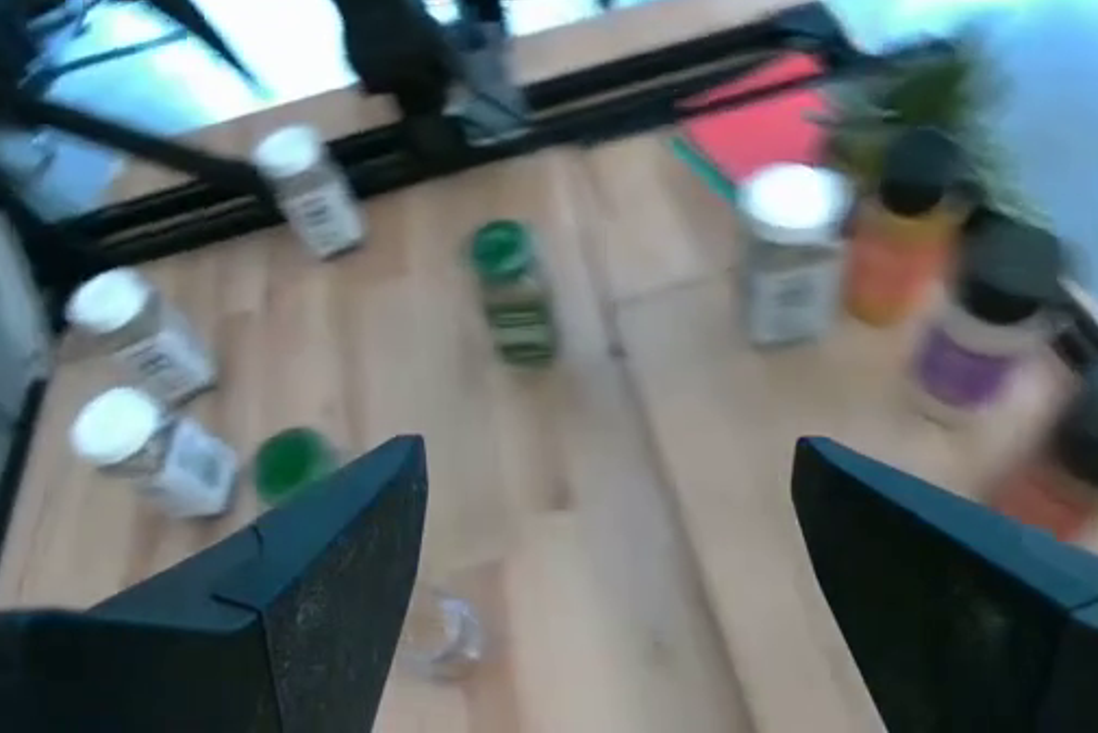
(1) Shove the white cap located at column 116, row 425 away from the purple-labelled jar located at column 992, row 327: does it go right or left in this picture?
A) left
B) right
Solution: A
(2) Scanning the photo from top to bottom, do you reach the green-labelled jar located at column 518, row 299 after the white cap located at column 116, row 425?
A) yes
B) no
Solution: B
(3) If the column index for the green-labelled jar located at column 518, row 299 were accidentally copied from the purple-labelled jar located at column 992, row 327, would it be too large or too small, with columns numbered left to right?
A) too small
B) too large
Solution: B
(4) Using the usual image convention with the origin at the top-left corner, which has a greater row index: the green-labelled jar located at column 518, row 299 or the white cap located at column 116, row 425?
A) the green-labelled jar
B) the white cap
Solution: B
